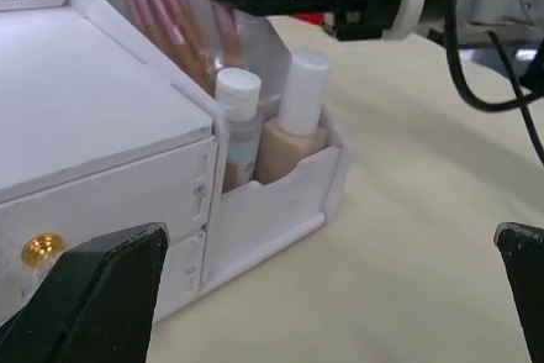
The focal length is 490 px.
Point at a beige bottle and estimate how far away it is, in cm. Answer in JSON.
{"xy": [292, 135], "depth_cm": 28.8}
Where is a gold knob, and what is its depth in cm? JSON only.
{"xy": [46, 246], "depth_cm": 16.8}
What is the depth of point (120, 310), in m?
0.076
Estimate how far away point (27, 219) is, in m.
0.158
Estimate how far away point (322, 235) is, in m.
0.336
